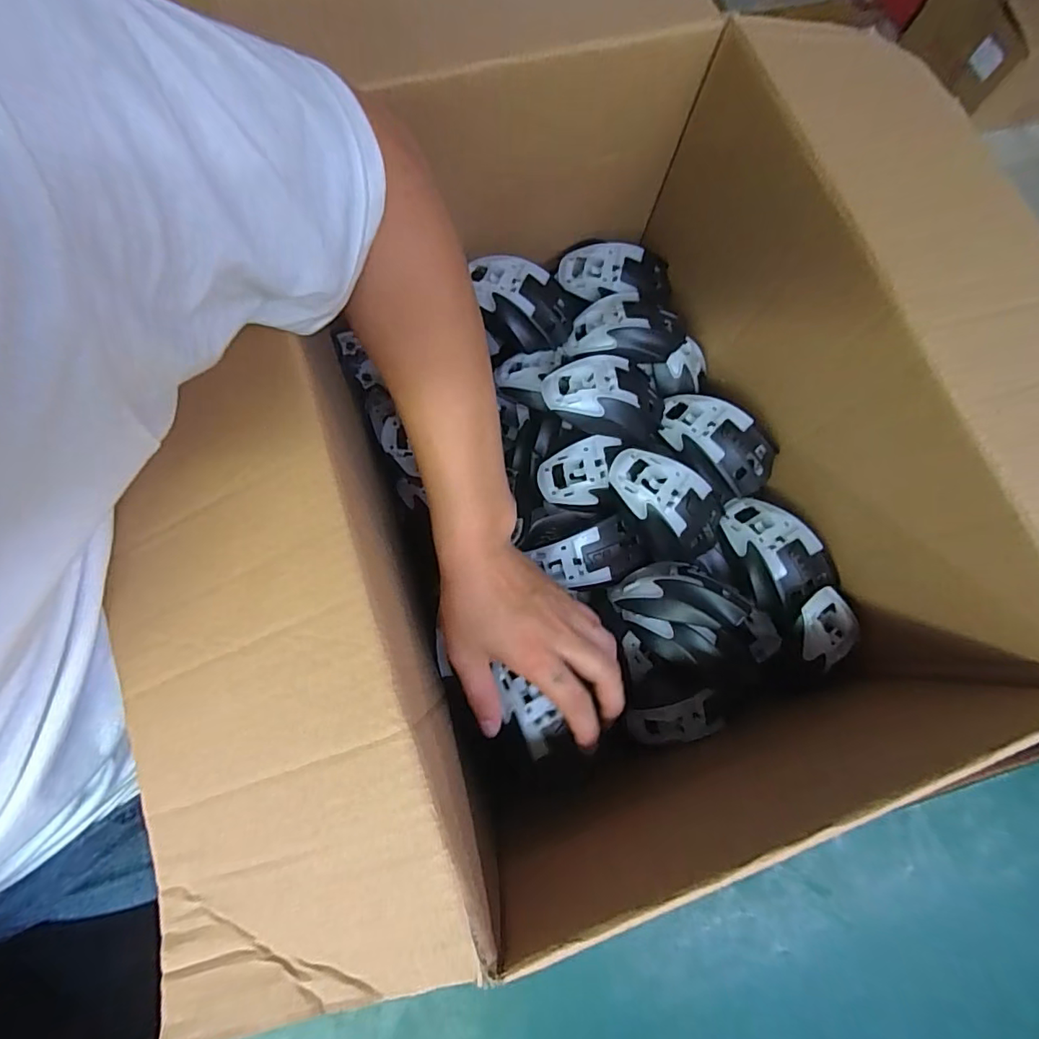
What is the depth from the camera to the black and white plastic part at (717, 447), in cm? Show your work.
Opposite edges: (669, 397), (765, 487)
Physical span across the view: about 12.0 cm
Span in pixels = sqrt((765 - 669)^2 + (487 - 397)^2) = 132 px
Focal length: about 520 px
Depth = focal length * physical span / span in pixels = 520 * 12.0 / 132 = 47.3 cm
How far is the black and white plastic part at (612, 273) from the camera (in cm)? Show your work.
Opposite edges: (554, 273), (668, 277)
Physical span across the view: about 11.7 cm
Span in pixels = sqrt((668 - 554)^2 + (277 - 273)^2) = 114 px
Depth = focal length * physical span / span in pixels = 520 * 11.7 / 114 = 53.4 cm
